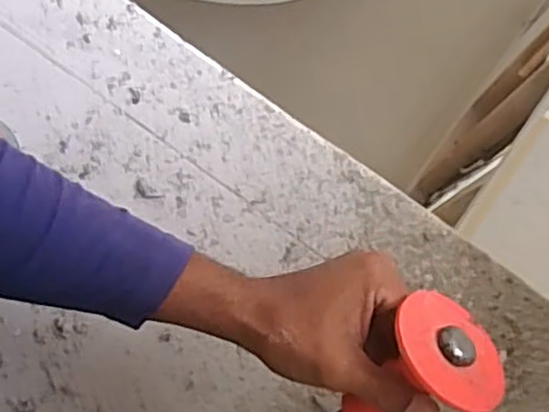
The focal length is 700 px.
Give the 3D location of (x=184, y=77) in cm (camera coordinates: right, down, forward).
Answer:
(-9.2, -13.1, 70.8)

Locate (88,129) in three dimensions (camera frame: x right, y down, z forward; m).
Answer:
(-0.187, -0.077, 0.694)

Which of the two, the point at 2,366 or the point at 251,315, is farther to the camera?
the point at 2,366

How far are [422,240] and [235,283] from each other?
30.9 cm

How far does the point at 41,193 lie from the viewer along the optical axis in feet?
1.35

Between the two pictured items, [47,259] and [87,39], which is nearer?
[47,259]

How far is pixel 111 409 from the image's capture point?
0.64 meters

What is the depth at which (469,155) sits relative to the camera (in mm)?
2877

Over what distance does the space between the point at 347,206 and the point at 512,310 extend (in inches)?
7.35

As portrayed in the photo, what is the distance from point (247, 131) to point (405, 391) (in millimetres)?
358

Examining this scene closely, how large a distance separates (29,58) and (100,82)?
0.262 feet

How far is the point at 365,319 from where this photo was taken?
0.43 metres

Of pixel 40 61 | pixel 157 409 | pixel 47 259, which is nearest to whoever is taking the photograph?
pixel 47 259

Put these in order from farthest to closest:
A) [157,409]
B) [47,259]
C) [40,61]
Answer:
[40,61], [157,409], [47,259]

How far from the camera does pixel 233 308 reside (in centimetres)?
42.5

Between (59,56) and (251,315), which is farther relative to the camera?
(59,56)

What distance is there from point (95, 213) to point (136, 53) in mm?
333

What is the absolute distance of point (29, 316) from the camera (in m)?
0.65

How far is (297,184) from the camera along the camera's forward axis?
2.282 ft

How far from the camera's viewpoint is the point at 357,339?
42.6 centimetres

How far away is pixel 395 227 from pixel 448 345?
29.3 centimetres

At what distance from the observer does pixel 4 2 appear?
71.3 cm

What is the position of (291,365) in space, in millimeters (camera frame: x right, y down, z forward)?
(10, 97, 420)
